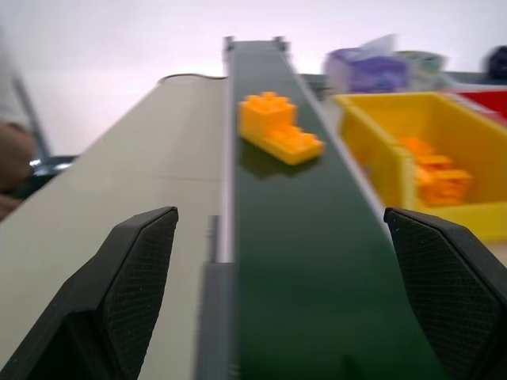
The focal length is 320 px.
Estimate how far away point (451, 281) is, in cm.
7.0
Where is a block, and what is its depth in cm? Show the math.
Pixel: (268, 114)
Endpoints: (240, 103), (322, 151)
Apparent span = √((322 − 240)² + (151 − 103)²) = 95 px
Actual span ≈ 7.2 cm
Depth = focal length × actual span / apparent span = 320 × 7.2 / 95 = 24.3 cm
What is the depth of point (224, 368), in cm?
10.1
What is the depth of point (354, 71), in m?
0.511
